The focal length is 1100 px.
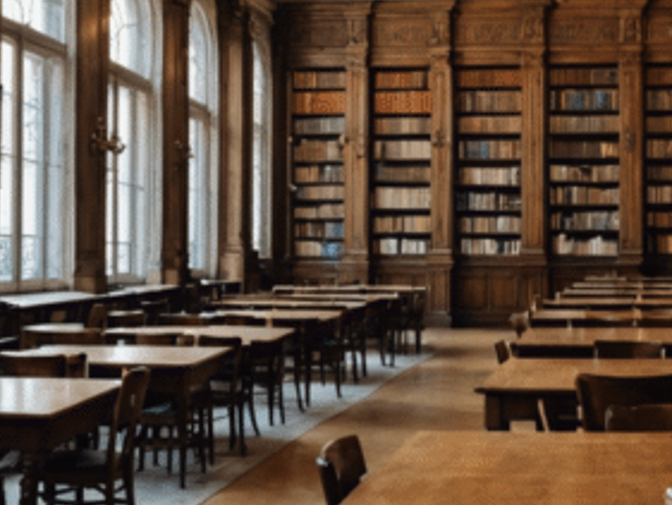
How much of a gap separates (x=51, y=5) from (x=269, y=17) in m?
4.89

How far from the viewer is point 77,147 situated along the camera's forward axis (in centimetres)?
908

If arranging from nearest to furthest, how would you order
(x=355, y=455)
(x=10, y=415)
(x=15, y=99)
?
(x=355, y=455)
(x=10, y=415)
(x=15, y=99)

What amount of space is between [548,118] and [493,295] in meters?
2.23

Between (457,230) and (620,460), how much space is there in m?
10.8

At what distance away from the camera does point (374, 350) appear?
11277 millimetres

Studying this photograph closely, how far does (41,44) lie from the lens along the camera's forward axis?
28.9ft

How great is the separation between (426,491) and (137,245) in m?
8.58

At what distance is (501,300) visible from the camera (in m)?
13.2

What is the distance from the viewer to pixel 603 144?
1289 cm

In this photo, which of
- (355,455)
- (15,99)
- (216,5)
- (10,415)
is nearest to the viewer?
(355,455)

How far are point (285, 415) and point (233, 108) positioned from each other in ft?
19.5

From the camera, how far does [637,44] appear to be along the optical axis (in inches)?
499

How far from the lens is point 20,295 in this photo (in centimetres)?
845

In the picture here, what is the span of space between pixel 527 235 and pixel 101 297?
5805 mm

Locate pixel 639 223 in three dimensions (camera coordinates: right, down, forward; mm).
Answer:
(3565, -322, 12669)

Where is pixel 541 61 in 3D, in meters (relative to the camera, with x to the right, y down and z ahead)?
(2.45, -2.29, 12.94)

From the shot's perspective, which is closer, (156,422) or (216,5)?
(156,422)

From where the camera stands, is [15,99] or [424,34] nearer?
[15,99]

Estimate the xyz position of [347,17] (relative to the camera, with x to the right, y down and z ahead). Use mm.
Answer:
(152, -2890, 13594)

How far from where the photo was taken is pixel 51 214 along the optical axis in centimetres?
907

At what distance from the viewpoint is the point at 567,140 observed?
13.0m
